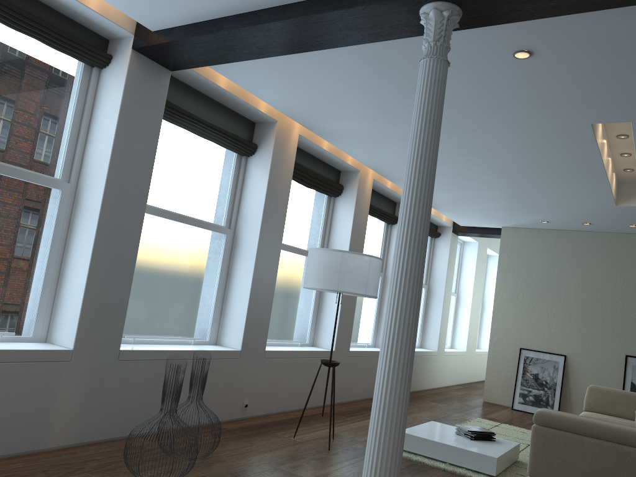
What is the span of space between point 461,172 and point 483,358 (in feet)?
24.4

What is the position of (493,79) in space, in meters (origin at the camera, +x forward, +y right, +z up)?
(3.94, 1.26, 1.14)

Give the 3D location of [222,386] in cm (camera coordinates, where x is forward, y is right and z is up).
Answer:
(517, -89, -139)

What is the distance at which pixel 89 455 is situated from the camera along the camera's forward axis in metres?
3.74

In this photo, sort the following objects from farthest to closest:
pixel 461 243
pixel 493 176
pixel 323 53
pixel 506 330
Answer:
1. pixel 461 243
2. pixel 506 330
3. pixel 493 176
4. pixel 323 53

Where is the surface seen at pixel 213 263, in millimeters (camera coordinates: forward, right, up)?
(5445, -1029, -243)

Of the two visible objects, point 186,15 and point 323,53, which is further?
point 323,53

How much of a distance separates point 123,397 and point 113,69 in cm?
248

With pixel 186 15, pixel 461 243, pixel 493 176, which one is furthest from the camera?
pixel 461 243

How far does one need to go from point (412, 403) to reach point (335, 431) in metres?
2.78

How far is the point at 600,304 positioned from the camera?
8580 millimetres

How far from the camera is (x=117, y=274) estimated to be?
13.4ft

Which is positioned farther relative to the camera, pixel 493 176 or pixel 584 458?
pixel 493 176

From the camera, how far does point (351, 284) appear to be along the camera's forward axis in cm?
479

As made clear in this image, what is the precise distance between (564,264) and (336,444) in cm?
569

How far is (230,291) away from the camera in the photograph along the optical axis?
5.56m

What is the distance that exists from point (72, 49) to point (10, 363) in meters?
2.21

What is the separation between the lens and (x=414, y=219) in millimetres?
2790

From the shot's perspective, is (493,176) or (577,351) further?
(577,351)

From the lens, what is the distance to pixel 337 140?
5.96 m

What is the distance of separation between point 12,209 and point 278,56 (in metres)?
2.15

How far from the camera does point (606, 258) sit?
8647mm

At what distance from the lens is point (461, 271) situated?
1192cm
